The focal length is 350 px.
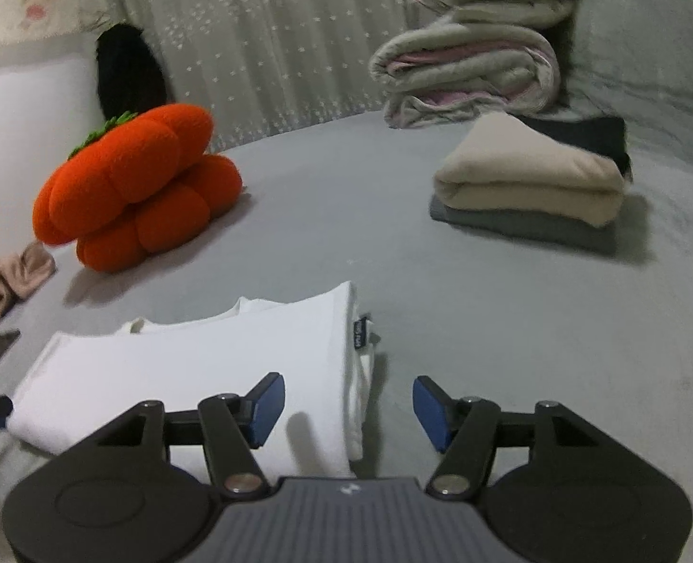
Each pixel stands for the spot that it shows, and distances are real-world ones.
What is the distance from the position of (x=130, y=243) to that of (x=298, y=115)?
6.334ft

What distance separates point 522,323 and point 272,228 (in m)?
0.348

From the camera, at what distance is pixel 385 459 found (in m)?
0.165

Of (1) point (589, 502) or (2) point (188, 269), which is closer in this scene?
(1) point (589, 502)

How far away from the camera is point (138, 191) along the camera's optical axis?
0.444 meters

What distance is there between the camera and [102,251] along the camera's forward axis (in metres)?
0.476

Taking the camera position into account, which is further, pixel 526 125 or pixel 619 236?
pixel 526 125

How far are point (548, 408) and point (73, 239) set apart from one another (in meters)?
0.624

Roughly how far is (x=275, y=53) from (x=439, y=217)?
2.145m

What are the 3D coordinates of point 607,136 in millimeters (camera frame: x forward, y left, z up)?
(239, -237, 134)

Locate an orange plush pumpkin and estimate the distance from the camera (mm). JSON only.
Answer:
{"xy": [135, 184], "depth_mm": 431}

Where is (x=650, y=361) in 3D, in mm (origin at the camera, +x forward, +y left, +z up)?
(156, -189, -47)

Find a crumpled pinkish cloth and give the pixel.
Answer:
(12, 280)

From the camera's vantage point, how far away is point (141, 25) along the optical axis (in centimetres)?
174.0

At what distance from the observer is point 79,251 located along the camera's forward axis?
0.508m

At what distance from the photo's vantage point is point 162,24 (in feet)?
5.774

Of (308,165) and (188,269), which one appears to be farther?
(308,165)

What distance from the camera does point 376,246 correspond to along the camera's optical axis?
35.9 cm

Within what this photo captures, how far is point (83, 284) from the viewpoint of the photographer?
53.1 centimetres

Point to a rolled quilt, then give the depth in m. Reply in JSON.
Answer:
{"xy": [469, 75], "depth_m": 0.742}
